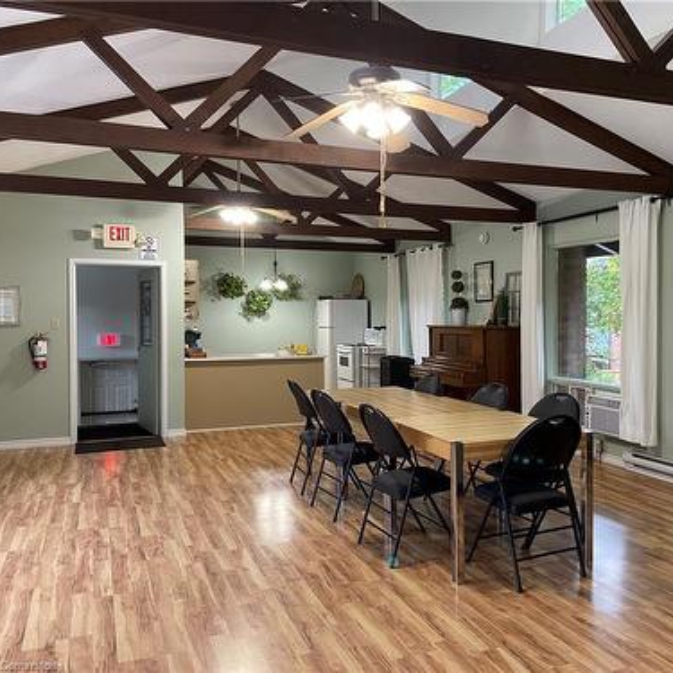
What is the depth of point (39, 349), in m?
6.84
